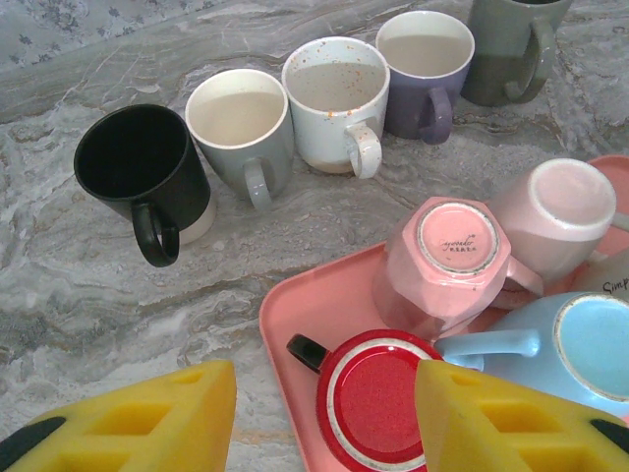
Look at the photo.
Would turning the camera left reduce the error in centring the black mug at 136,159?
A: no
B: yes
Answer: B: yes
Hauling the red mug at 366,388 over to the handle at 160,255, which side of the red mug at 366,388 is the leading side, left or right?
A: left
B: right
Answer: A: left
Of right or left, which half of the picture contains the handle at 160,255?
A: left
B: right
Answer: A: left
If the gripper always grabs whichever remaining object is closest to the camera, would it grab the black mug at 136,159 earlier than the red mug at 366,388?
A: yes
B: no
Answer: B: no
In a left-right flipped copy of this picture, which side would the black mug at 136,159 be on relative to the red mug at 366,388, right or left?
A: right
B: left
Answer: A: right
